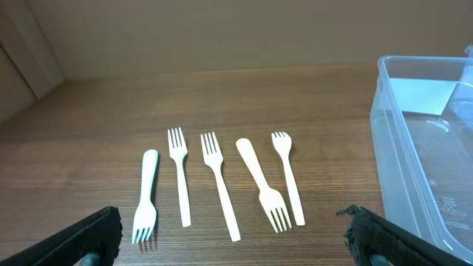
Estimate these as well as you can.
Lateral shift needed to align the end effector with the pale handle located at column 244, row 144 in centimetres? Answer: right: 1.1
Would the gripper still be short of the pale handle located at column 244, row 144 after advancing 10 cm in the direction it points? Answer: Yes.
How much does the wrist need to advance for the fingertips to be even with the white fork located at column 178, row 148 in centimetres? Answer: 25.6
What side-to-side motion aligns the claw with the white fork located at column 178, row 148 in centimetres? Answer: left: 9.2
